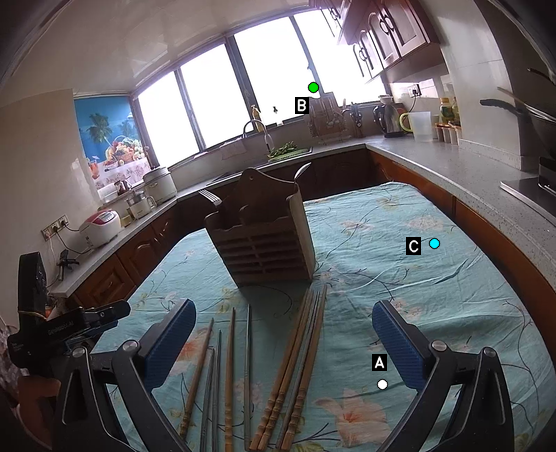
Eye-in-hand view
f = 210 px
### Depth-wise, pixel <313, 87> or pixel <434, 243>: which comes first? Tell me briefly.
Pixel <434, 243>, it seems.

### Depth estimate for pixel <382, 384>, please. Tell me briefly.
About 5.7 inches.

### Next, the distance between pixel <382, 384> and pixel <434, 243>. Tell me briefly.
approx 9.3 inches

